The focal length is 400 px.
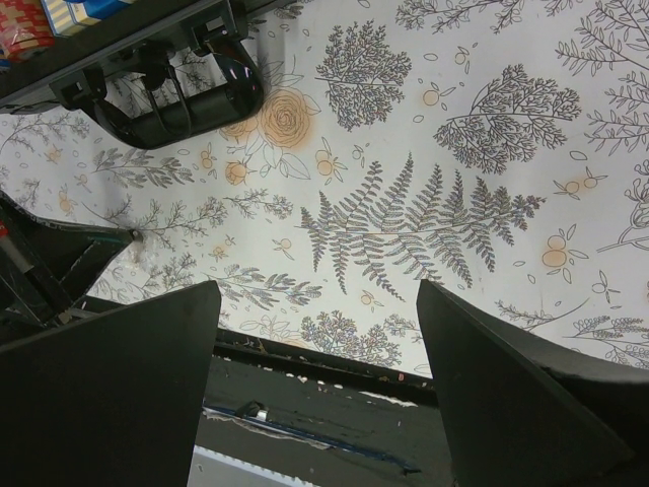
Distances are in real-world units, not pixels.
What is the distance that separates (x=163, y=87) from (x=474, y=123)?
22.6cm

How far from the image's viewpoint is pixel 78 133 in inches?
13.63

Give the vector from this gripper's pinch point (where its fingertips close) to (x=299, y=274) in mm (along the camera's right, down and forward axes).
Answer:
(-16, 5, 157)

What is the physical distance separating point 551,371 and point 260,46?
10.37 inches

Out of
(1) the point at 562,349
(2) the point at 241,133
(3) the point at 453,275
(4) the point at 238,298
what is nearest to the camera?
(1) the point at 562,349

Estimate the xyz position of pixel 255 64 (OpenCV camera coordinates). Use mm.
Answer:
(-46, -123, 269)

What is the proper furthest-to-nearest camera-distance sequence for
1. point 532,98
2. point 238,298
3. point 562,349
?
point 238,298, point 532,98, point 562,349

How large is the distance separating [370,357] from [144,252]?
0.726ft

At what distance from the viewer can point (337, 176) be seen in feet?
0.89

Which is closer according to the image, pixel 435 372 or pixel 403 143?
pixel 435 372

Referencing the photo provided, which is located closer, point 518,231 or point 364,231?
point 518,231

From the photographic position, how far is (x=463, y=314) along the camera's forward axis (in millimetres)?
105

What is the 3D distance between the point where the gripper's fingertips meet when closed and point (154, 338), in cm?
6.8

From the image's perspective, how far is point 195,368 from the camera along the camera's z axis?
120mm

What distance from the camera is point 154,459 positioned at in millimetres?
91

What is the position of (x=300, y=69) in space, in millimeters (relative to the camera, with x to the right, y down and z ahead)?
(-14, -115, 259)

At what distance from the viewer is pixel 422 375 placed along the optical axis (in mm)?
294

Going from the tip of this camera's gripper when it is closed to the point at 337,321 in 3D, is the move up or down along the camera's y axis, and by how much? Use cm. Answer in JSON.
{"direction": "down", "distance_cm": 4.1}

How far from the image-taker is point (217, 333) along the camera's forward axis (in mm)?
360

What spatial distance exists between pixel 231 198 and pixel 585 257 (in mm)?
242

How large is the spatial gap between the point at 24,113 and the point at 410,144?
315 mm

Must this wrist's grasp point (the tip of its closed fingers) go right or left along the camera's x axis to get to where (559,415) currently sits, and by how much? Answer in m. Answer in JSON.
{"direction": "right", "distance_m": 0.039}

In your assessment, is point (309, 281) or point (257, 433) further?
point (257, 433)

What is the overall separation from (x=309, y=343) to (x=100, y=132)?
0.25 m

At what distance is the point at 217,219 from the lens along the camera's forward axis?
32.0 cm

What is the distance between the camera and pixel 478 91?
0.23 m

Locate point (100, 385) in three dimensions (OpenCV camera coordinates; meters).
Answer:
(-0.039, 0.025, 0.070)
